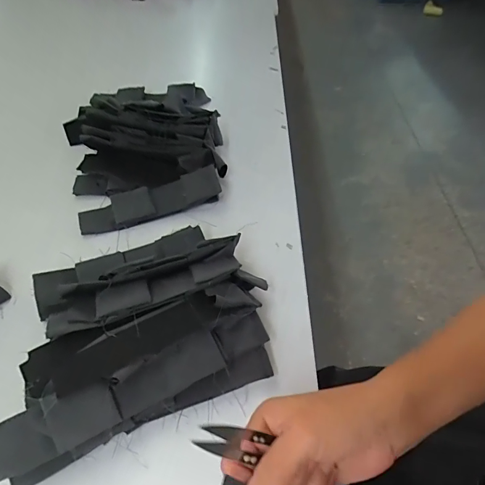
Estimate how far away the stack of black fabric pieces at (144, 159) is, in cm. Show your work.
Edge pixels: (73, 189), (226, 165)
Real size ≈ 23.6 cm
Size in pixels = √((226 − 73)² + (189 − 165)²) = 155 px
Focal length ≈ 380 px
Distance from the camera = focal length × real size ÷ size in pixels = 380 × 23.6 ÷ 155 = 57.9 cm
